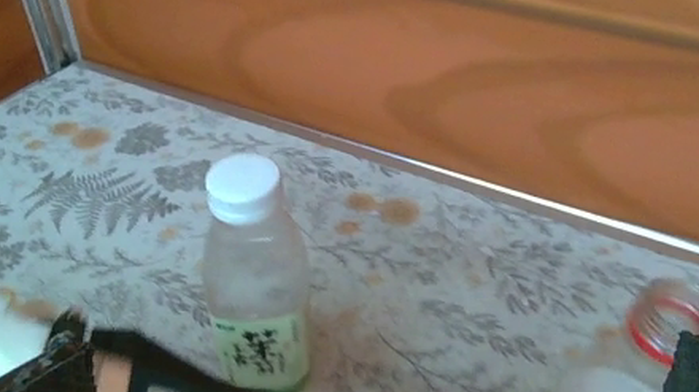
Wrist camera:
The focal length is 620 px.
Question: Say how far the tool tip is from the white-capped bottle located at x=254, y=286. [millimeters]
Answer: 263 millimeters

